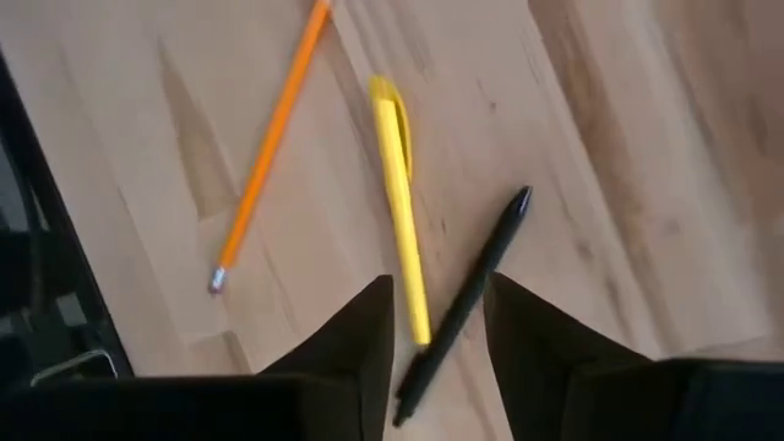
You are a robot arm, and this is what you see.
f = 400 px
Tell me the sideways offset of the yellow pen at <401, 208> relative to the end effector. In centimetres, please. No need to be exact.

left: 1

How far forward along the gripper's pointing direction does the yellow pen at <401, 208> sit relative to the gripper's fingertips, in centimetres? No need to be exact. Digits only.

9

